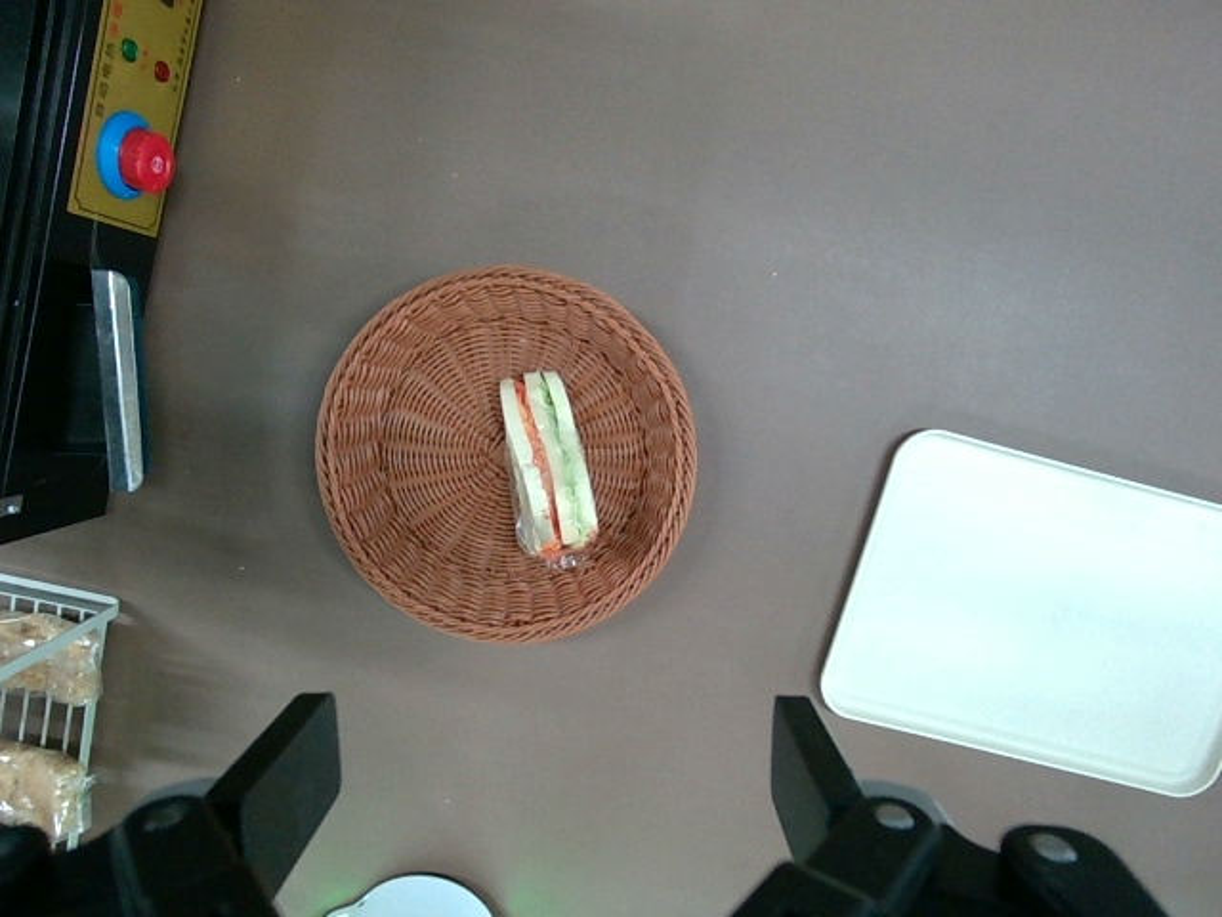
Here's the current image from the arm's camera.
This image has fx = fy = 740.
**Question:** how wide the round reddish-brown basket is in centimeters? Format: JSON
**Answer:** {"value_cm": 29.5}

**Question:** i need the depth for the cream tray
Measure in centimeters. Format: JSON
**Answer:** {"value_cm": 64.6}

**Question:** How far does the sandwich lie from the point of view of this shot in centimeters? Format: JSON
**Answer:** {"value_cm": 54.6}

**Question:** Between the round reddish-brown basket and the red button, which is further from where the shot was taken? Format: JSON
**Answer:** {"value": "round reddish-brown basket"}

